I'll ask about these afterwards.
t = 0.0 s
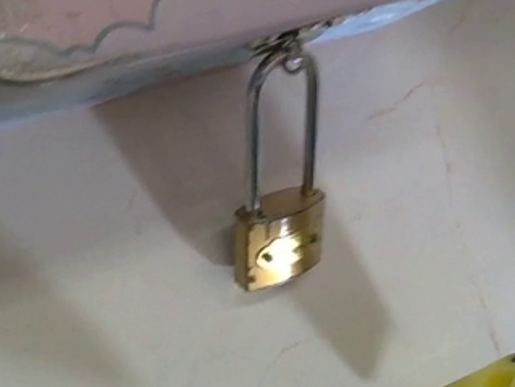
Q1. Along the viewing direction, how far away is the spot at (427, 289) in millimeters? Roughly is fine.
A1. 245 mm

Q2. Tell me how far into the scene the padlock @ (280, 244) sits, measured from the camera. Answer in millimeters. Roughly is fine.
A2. 190 mm

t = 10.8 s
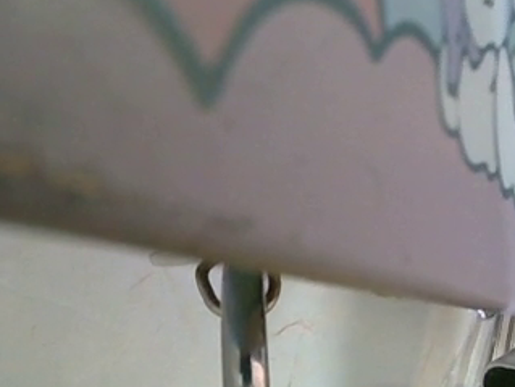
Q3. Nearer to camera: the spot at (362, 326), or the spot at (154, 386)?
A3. the spot at (154, 386)

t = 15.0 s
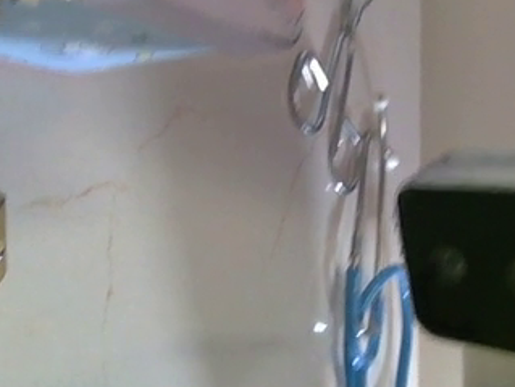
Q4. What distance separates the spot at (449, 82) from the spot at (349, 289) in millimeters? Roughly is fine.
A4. 396 mm

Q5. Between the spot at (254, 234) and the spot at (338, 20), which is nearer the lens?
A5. the spot at (254, 234)

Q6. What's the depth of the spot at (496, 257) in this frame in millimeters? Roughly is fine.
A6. 137 mm

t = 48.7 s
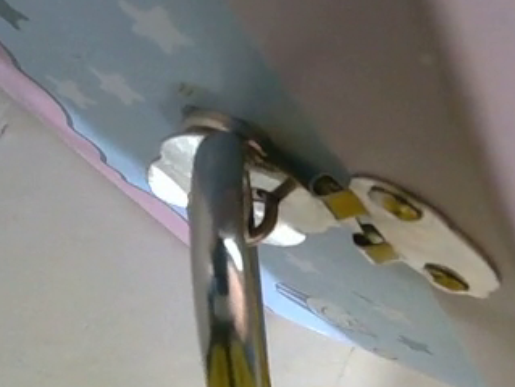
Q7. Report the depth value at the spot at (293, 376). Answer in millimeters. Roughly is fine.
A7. 171 mm

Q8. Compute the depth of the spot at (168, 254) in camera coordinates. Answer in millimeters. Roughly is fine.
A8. 126 mm

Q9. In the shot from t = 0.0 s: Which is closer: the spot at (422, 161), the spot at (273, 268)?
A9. the spot at (273, 268)

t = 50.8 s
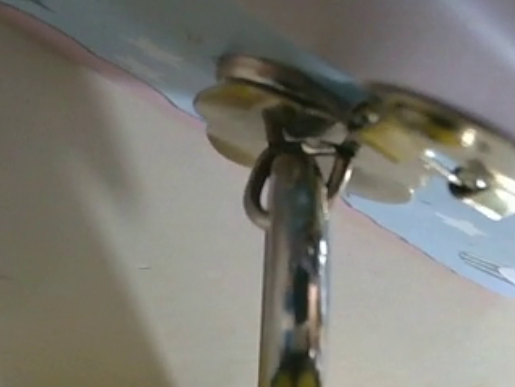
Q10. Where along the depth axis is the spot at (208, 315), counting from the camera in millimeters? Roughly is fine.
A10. 102 mm

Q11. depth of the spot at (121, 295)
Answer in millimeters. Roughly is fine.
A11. 95 mm

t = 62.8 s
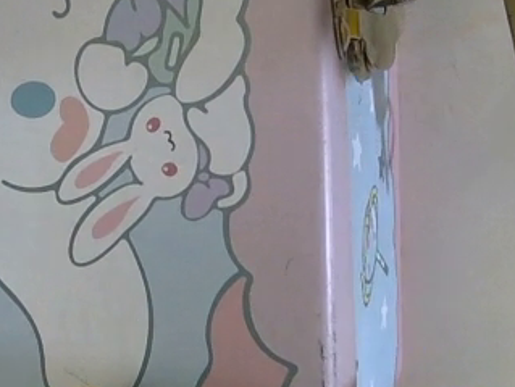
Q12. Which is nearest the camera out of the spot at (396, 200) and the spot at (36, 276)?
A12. the spot at (36, 276)

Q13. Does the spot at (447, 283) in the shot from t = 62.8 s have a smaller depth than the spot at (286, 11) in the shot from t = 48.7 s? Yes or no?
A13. no

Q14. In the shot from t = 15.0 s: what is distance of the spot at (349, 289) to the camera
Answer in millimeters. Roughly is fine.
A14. 389 mm

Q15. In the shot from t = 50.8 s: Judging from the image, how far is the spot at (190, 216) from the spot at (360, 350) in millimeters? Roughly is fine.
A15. 44 mm

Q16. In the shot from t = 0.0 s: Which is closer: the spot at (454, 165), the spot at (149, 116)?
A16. the spot at (149, 116)

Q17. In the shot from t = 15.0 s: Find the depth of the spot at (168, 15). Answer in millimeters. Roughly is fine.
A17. 121 mm

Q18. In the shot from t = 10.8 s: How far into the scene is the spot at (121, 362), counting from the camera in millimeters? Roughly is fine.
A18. 126 mm

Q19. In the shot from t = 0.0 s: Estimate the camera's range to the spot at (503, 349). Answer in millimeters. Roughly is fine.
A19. 264 mm

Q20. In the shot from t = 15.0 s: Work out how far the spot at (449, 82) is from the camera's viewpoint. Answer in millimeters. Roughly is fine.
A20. 704 mm

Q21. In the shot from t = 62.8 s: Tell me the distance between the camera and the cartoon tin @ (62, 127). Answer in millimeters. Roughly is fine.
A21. 92 mm

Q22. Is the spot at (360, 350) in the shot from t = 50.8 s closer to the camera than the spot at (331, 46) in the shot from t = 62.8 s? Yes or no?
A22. no

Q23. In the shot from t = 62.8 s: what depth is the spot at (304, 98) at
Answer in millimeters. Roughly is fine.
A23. 79 mm

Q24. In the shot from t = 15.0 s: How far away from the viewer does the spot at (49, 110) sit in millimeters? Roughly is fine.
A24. 187 mm

